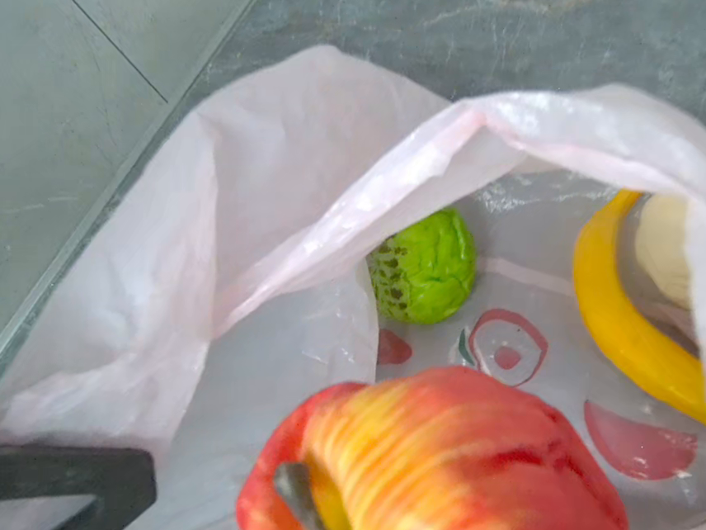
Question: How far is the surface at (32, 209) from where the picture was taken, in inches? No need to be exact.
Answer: approximately 23 in

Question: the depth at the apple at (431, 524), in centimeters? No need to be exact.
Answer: approximately 7 cm

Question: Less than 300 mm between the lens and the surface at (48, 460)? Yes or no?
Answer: yes

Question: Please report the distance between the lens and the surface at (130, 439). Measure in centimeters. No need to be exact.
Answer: approximately 17 cm

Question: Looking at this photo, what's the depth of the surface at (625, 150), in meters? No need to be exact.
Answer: approximately 0.13 m

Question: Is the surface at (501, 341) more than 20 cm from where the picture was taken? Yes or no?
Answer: yes

